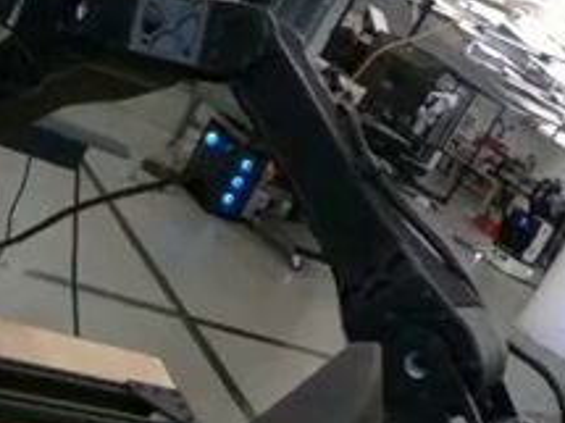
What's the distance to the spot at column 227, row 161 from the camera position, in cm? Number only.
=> 513.2
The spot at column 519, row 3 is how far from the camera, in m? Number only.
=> 5.453
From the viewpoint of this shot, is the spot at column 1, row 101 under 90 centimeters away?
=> yes
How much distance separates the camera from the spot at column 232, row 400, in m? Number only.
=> 3.077
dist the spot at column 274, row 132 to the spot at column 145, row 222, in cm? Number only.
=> 400.2
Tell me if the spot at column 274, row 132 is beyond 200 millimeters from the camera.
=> yes
